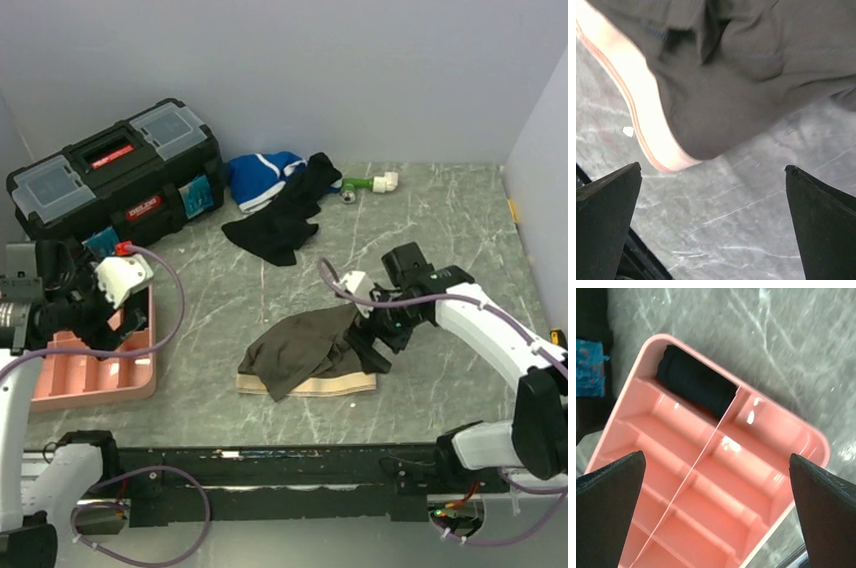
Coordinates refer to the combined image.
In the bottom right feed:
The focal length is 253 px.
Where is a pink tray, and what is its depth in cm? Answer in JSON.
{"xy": [824, 448], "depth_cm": 24.9}
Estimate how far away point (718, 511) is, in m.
0.37
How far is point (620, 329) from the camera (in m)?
0.38
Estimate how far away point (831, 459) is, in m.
0.33
